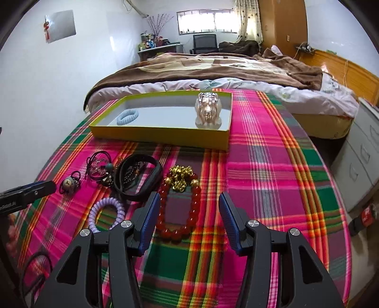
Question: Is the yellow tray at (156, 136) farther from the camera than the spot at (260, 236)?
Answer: Yes.

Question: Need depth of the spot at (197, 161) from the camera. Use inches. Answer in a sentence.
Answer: Along the camera's viewing axis, the spot at (197, 161) is 8 inches out.

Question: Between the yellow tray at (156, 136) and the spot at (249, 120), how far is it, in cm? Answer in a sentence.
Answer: Measured in 3D, the distance from the spot at (249, 120) to the yellow tray at (156, 136) is 17 centimeters.

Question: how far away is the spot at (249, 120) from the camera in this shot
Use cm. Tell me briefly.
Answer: The spot at (249, 120) sits 25 centimeters from the camera.

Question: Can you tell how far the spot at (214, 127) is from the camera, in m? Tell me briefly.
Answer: The spot at (214, 127) sits 0.23 meters from the camera.

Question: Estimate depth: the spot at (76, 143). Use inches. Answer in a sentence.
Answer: Seen from the camera, the spot at (76, 143) lies at a depth of 11 inches.

